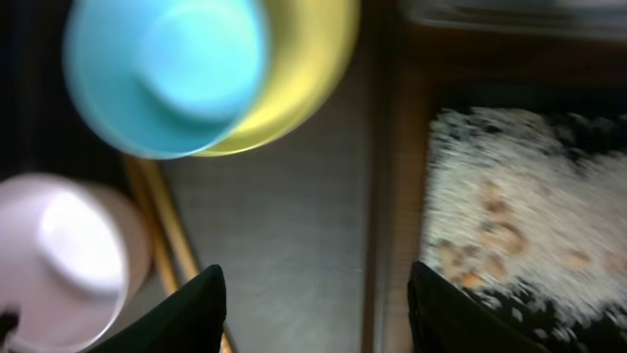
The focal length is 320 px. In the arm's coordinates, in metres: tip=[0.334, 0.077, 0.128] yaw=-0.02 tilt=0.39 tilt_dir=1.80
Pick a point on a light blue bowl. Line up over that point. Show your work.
Light blue bowl: at (167, 58)
Going straight down, the gripper lands at: (330, 214)
Offset right in the picture ≈ -0.119 m
Offset up in the picture ≈ 0.113 m
Picture right, in the arm's axes = (cos(yaw), sin(yaw)) = (cos(-0.02), sin(-0.02)) = (1.000, -0.020)
Picture up, in the arm's axes = (-sin(yaw), cos(yaw)) = (0.020, 1.000)
Move = offset right * picture right + offset up * picture up = -0.119 * (1.000, -0.020) + 0.113 * (0.020, 1.000) = (-0.117, 0.115) m
Target = tip + move = (0.334, 0.077) + (-0.117, 0.115) = (0.217, 0.192) m
Length of the move = sqrt((-0.117)^2 + 0.115^2) = 0.164 m
Lined up to begin with (within 0.02 m)? 0.164 >= 0.02, so no
